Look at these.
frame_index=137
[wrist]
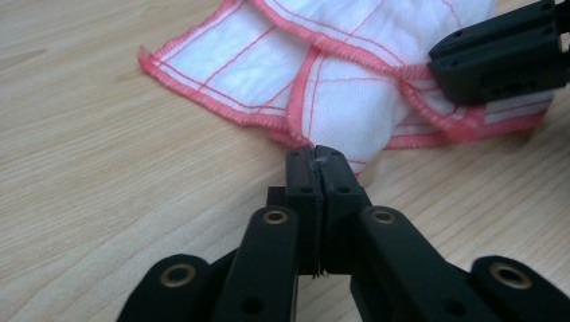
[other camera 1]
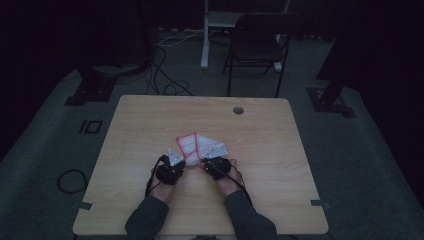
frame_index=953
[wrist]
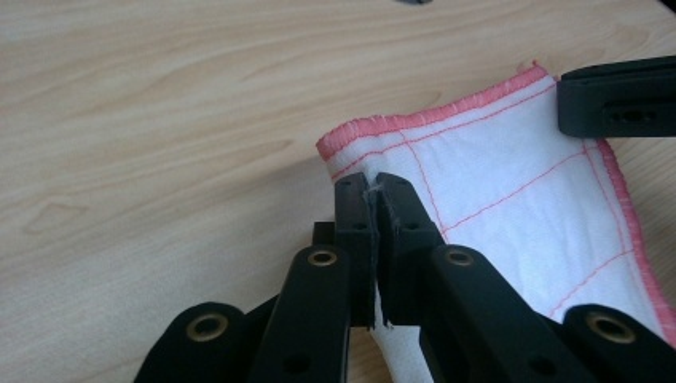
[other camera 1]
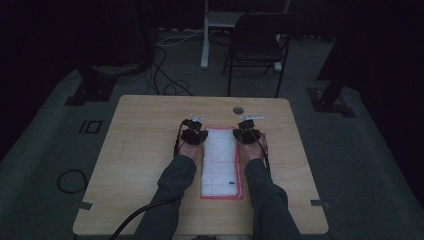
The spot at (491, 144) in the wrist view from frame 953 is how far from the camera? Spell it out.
fourteen centimetres
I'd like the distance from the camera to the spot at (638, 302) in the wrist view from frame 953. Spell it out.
sixteen centimetres
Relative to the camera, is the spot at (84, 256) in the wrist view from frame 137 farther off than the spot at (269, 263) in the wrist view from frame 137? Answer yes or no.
yes
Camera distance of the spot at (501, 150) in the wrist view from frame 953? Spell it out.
fourteen centimetres
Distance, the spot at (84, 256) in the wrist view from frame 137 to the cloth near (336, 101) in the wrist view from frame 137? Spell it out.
twelve centimetres
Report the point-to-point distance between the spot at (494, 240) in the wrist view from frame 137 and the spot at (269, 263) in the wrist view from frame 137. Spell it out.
eleven centimetres
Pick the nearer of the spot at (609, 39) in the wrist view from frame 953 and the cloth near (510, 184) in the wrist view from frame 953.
the cloth near (510, 184) in the wrist view from frame 953
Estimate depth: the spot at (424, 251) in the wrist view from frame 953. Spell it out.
eight centimetres
